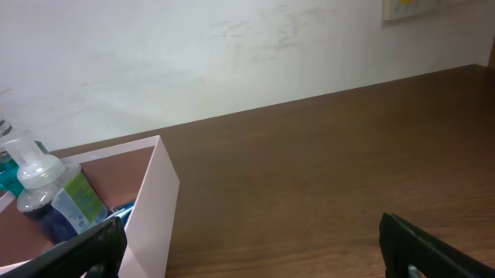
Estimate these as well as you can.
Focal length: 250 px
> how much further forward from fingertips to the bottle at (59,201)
around 15.9 centimeters
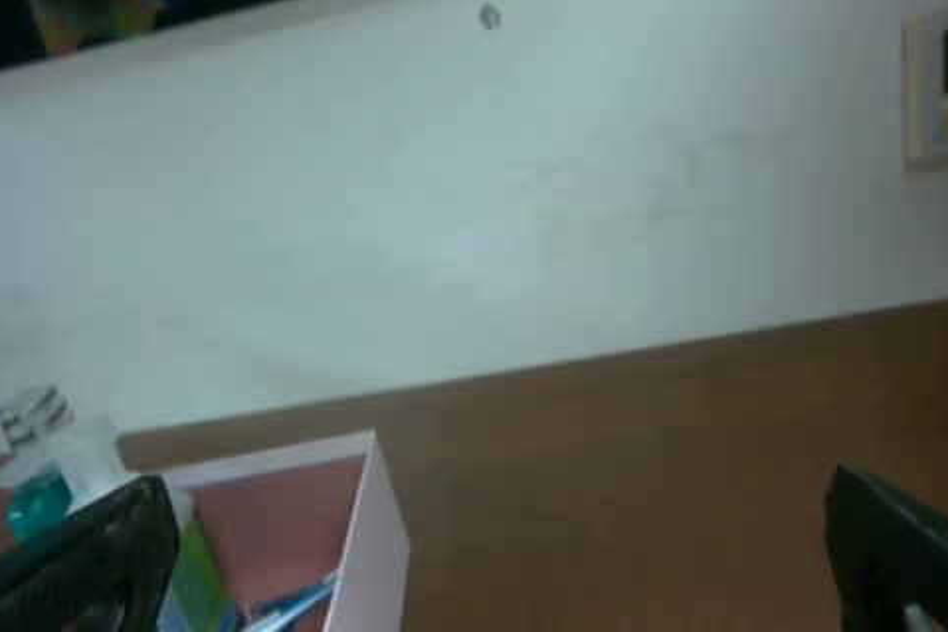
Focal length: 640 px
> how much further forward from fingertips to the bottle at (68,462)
around 17.2 centimeters
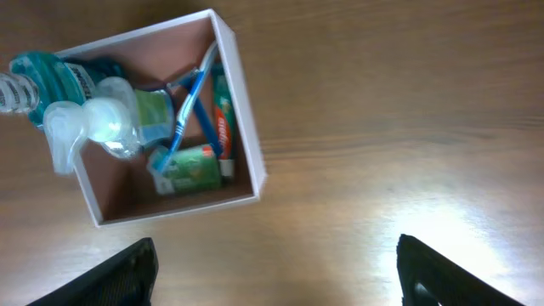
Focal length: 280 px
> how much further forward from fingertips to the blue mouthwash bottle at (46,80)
around 17.2 centimeters
